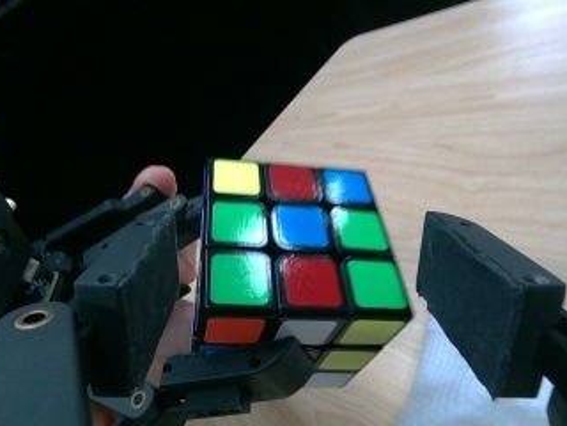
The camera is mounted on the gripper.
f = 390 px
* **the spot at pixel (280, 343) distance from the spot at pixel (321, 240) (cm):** 3.0
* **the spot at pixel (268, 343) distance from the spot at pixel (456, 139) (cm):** 27.3
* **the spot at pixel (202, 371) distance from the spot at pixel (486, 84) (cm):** 34.7
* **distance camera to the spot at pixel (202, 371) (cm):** 10.2
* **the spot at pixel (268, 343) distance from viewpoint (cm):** 10.2
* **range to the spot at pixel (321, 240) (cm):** 11.0
